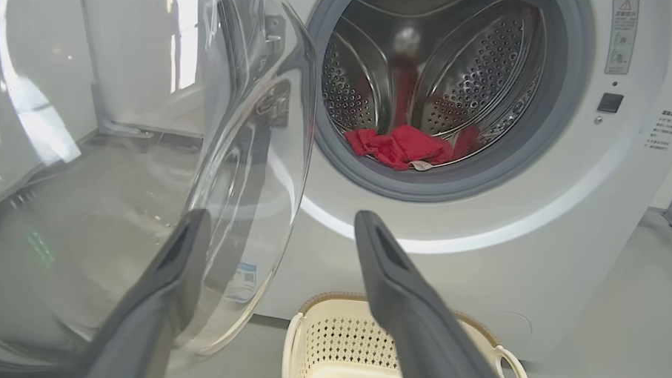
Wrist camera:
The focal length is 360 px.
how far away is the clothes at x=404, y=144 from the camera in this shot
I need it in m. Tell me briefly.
Close to 0.528 metres.
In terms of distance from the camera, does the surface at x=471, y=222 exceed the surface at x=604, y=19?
yes
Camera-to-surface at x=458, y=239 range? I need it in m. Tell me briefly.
It's roughly 0.517 metres from the lens.
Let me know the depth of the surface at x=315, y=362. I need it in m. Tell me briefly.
About 0.556 metres.
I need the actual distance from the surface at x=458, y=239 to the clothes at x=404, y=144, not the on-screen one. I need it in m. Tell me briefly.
Roughly 0.149 metres.
